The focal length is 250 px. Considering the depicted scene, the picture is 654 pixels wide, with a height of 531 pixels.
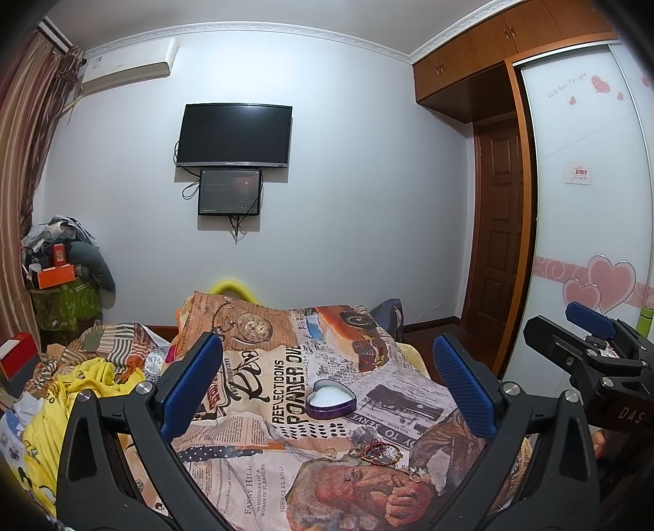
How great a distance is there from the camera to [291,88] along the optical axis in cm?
147.3

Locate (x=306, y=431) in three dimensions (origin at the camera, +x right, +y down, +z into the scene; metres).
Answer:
(-0.037, 0.301, 0.376)

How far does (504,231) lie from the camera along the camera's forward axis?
1.734 metres

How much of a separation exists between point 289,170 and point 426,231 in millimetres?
1229

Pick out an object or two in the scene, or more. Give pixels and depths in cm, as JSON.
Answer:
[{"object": "smaller screen", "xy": [230, 192], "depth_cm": 142.5}]

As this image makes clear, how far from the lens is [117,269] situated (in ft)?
4.253

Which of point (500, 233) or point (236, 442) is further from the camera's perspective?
point (500, 233)

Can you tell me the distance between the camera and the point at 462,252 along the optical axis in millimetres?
2206

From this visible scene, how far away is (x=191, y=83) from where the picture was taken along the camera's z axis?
1.236 meters

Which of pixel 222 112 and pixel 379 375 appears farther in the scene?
pixel 222 112

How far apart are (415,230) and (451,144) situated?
3.126 ft

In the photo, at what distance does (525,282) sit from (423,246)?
1064 mm

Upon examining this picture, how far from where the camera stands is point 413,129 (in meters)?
1.819

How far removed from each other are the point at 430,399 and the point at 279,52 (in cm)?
218.3

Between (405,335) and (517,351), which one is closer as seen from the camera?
(517,351)

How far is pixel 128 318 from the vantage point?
4.495 feet

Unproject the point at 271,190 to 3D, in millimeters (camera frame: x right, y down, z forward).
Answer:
(-368, -476, 1577)

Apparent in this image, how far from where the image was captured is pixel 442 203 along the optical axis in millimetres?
2031
